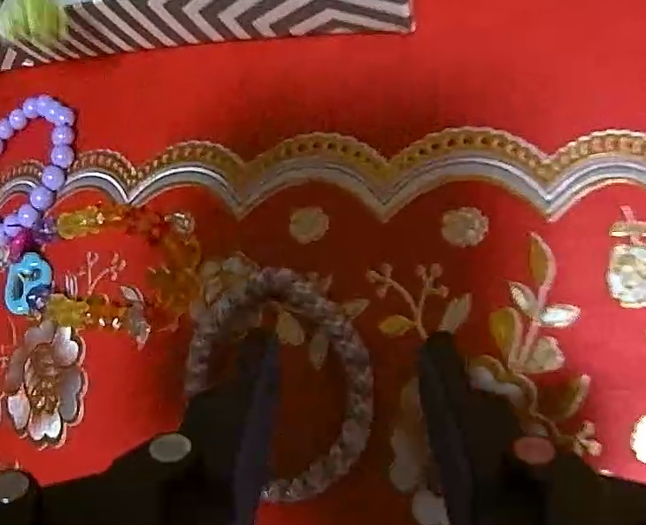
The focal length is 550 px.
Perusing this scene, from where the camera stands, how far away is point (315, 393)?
0.143 metres

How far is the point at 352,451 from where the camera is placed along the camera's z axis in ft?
0.446

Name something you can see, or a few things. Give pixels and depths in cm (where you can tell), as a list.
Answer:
- purple bead bracelet (19, 168)
- grey-brown scrunchie (280, 381)
- blue charm (23, 287): 18.1 cm

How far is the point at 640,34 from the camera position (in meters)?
0.136

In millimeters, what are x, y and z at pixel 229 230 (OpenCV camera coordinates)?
(-29, -10, 165)

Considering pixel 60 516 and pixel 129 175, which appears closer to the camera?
pixel 60 516

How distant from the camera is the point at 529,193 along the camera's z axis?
0.450ft

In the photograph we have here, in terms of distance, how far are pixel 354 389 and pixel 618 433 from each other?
69 millimetres

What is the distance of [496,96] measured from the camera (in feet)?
0.482

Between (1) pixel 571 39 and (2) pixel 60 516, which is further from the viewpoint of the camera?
(1) pixel 571 39

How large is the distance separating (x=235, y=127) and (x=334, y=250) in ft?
0.186

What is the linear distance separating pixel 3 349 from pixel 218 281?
0.103 m

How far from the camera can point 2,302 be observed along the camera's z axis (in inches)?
7.58

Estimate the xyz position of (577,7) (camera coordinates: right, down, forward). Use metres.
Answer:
(0.081, -0.080, 0.145)

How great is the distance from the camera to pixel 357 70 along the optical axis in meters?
0.165

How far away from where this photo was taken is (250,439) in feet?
0.307

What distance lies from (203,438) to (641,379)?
0.103m

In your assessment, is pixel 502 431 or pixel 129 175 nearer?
pixel 502 431
